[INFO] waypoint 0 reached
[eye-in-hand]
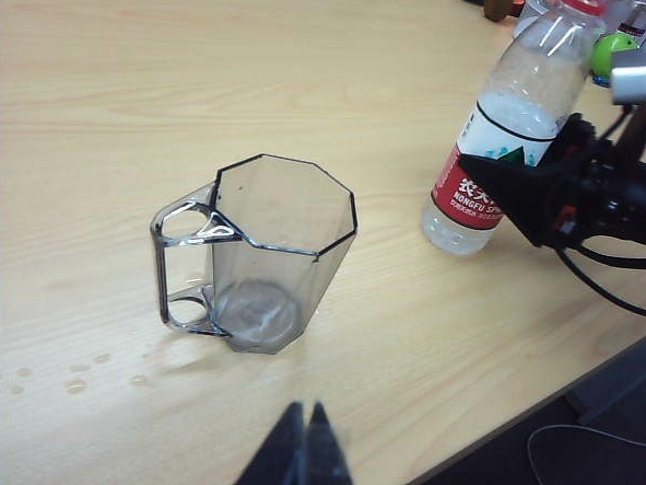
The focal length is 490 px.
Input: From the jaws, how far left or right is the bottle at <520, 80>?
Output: Right: 0.122 meters
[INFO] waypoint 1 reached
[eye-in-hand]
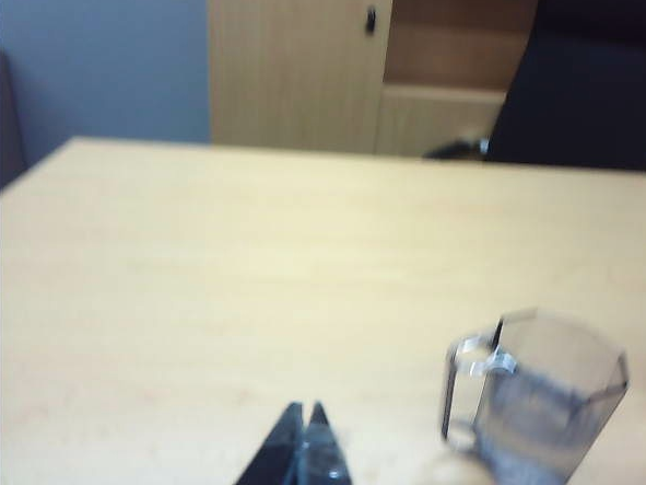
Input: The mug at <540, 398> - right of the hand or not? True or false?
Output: True
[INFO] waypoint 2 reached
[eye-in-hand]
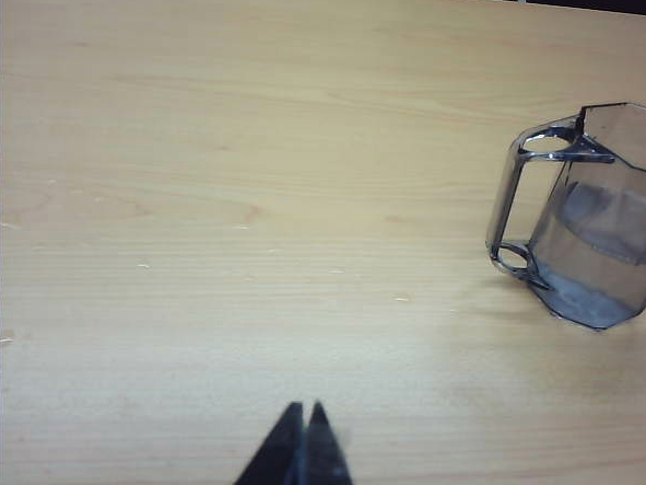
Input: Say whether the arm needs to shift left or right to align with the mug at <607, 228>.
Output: Right
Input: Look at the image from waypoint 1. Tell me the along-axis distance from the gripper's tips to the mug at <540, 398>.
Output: Approx. 0.144 meters
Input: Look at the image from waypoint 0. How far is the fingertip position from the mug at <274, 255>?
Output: Approx. 0.158 meters
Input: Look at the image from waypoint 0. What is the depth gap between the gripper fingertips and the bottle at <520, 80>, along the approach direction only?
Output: Approx. 0.289 meters
